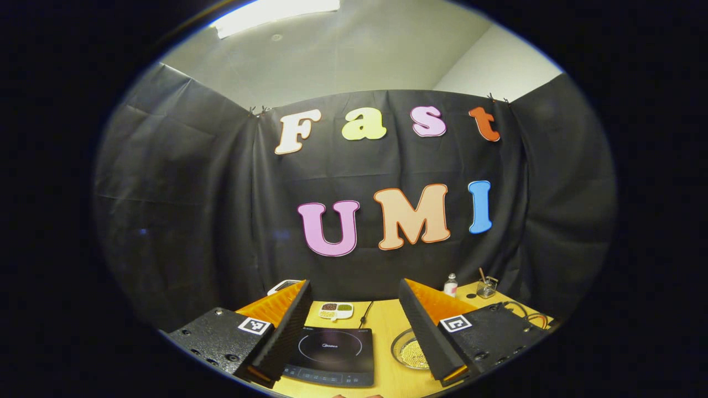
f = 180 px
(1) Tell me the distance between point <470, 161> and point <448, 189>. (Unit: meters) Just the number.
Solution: 0.226
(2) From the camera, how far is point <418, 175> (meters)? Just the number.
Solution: 0.748
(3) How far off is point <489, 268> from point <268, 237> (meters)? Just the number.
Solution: 1.222
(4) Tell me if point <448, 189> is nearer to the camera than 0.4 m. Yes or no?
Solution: No.
